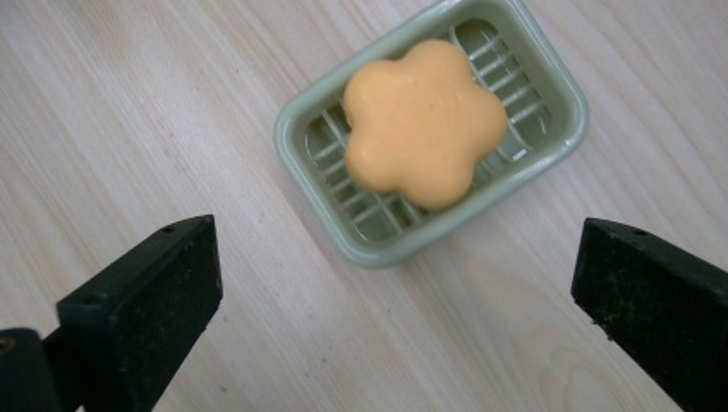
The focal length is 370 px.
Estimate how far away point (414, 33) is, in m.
0.163
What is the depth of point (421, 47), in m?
0.143
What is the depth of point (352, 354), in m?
0.194
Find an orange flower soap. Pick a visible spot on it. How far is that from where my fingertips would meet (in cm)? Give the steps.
Where the fingertips would meet: pixel (392, 227), depth ≈ 11.2 cm
Orange flower soap: pixel (423, 122), depth ≈ 13.6 cm
Ahead = object depth − fingertip depth = 13.6 − 11.2 = 2.4 cm
Right of the fingertips ≈ 1.3 cm
Down from the fingertips ≈ -3.7 cm
Straight-line distance = √(ahead² + right² + down²) = √(2.4² + 1.3² + (-3.7)²) = 4.6 cm
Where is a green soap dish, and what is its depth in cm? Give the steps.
Location: (550, 150)
Opposite edges: (309, 203), (551, 47)
Span in pixels = √((551 − 309)² + (203 − 47)²) = 288 px
Real span ≈ 12.2 cm
Depth = focal length × real span / span in pixels = 370 × 12.2 / 288 = 15.7 cm
